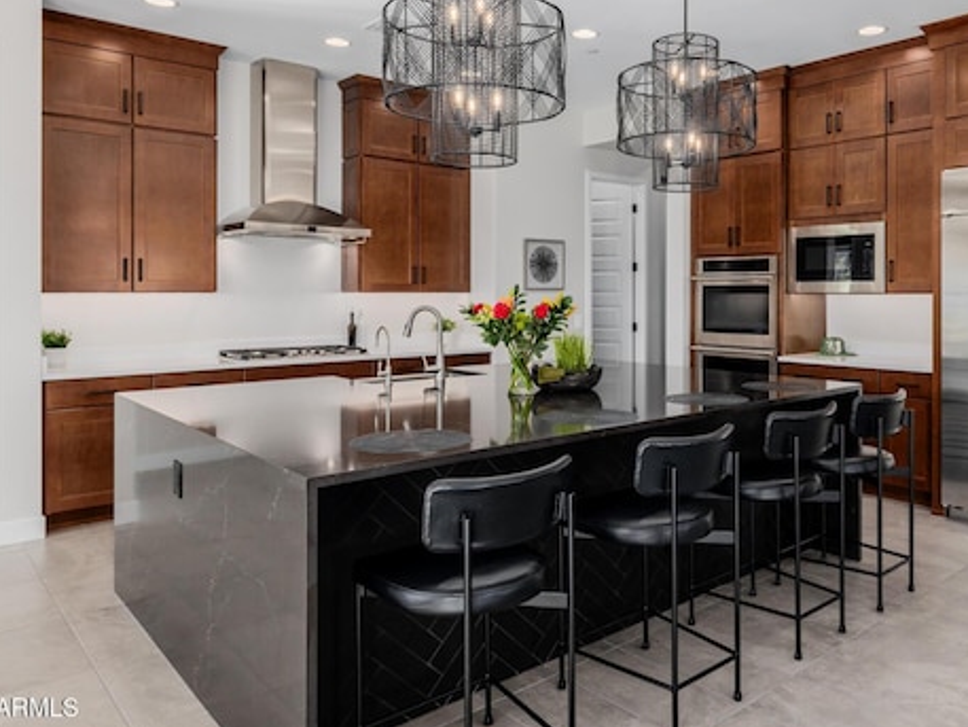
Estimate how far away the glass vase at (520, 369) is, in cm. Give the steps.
Edges: (520, 344), (522, 396)
True size ≈ 21.1 cm
Apparent size = √((522 - 520)² + (396 - 344)²) = 52 px
Focal length ≈ 810 px
Distance from the camera = focal length · true size / apparent size = 810 · 21.1 / 52 = 328.7 cm
